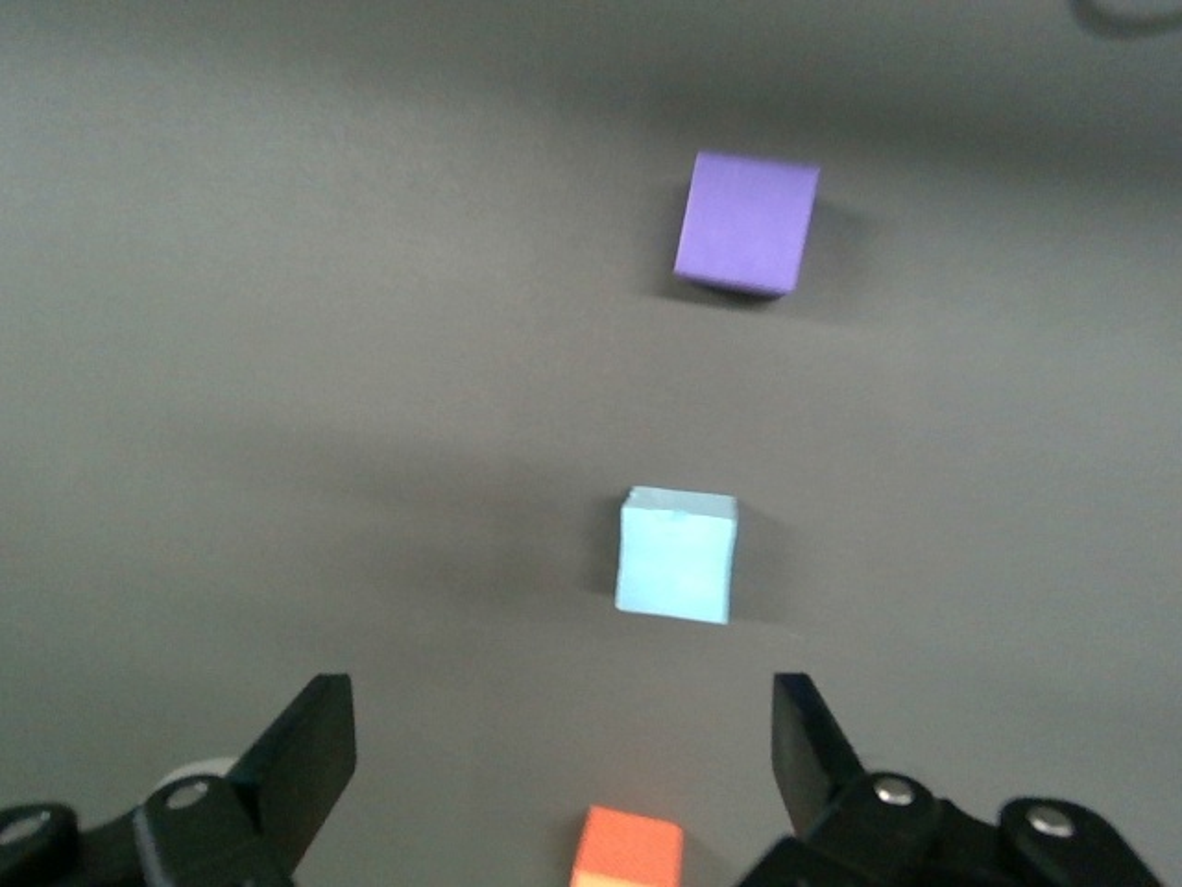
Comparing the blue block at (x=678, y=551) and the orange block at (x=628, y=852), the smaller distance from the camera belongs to the blue block.
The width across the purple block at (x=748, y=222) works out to 6.2 centimetres.
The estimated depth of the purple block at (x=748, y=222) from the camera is 36.7 centimetres.
